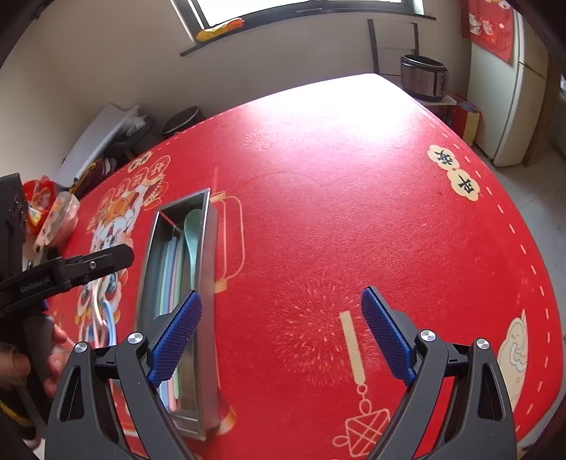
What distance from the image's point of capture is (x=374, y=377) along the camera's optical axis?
14.7 centimetres

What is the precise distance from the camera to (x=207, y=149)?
40.5 centimetres

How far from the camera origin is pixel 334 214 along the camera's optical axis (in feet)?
0.802

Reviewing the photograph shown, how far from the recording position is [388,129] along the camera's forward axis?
11.71 inches

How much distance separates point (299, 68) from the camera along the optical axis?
0.953 meters

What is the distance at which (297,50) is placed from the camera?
862mm

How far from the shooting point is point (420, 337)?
6.5 cm

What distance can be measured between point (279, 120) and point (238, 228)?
25.0cm

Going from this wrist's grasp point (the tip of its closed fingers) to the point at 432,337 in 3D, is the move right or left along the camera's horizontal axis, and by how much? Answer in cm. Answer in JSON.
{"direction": "right", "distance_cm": 6.0}

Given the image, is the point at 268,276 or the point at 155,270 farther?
the point at 155,270

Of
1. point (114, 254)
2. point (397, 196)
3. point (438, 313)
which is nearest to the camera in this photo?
point (114, 254)

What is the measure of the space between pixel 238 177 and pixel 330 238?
0.178 metres

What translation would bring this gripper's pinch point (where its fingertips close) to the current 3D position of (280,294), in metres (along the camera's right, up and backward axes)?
(0.000, -0.023, -0.085)

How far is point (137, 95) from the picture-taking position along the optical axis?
2.871 ft

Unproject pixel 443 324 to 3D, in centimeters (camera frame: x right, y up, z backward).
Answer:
(15.3, -8.3, -14.9)

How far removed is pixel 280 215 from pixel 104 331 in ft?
1.061

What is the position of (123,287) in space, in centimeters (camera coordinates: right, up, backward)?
(-25.2, -8.5, -28.3)

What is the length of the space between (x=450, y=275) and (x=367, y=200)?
0.129m

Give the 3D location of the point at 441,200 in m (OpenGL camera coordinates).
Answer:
(0.198, 0.042, -0.211)

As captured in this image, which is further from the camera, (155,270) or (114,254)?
(155,270)

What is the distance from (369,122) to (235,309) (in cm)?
35.3

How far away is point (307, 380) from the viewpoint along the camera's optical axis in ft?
0.534

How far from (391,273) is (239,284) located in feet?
0.521

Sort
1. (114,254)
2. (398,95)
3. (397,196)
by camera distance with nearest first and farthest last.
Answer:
(114,254) < (397,196) < (398,95)

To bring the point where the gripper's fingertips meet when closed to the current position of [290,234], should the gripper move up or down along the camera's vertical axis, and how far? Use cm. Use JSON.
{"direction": "up", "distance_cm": 3.7}

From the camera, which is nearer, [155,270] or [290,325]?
[290,325]

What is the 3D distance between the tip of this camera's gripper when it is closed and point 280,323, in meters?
0.085
